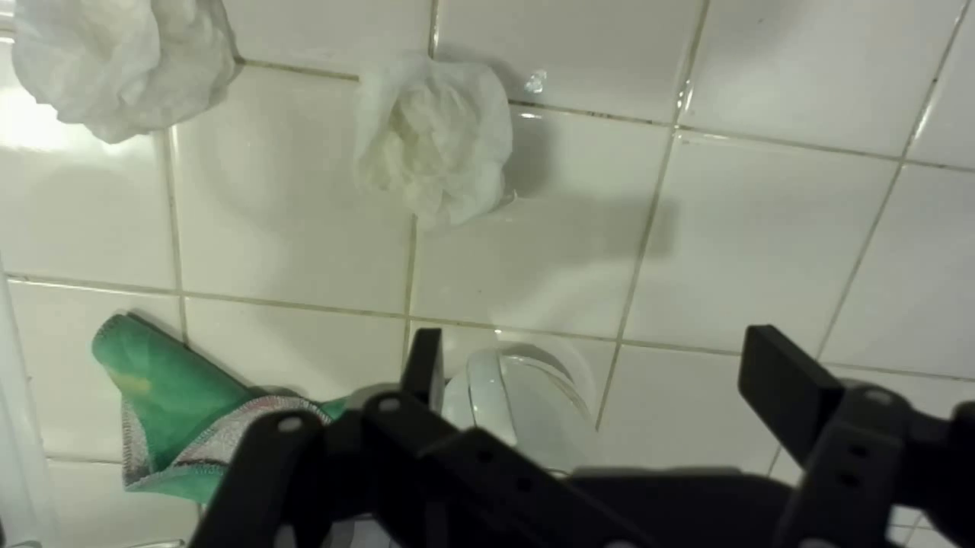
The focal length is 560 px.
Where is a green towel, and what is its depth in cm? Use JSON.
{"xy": [191, 409], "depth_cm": 29.0}
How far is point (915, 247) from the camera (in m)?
0.279
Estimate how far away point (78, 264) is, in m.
0.270
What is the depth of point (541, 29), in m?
0.234
